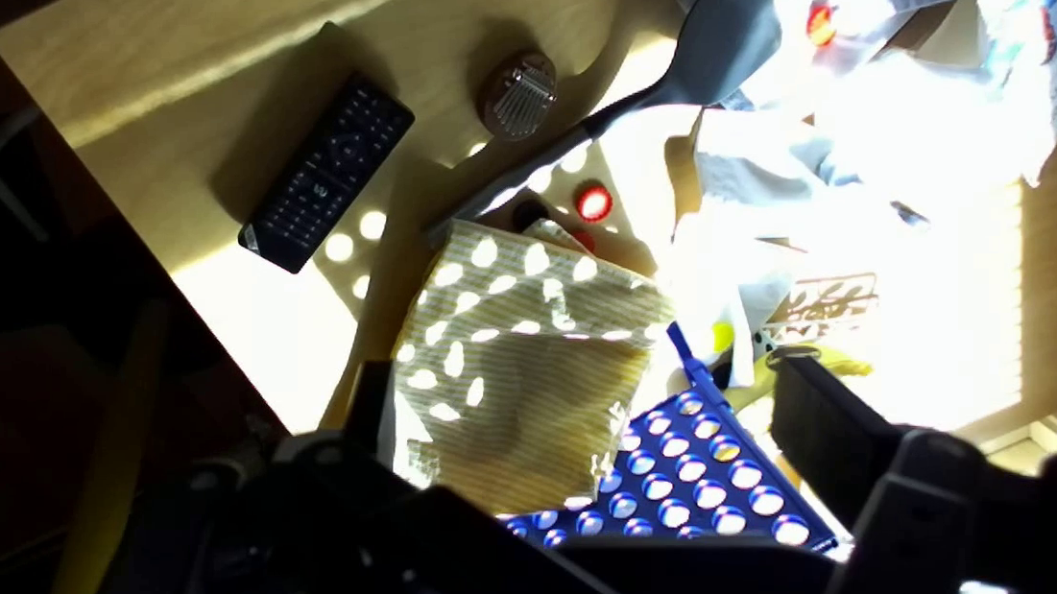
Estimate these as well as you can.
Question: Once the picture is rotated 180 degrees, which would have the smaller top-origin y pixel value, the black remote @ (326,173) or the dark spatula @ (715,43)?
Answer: The black remote

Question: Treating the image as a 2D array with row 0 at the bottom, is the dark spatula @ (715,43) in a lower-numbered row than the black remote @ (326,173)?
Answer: No

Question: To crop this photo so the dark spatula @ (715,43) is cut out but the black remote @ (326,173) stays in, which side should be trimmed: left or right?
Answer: Right

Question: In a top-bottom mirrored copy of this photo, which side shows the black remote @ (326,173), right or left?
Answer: Left

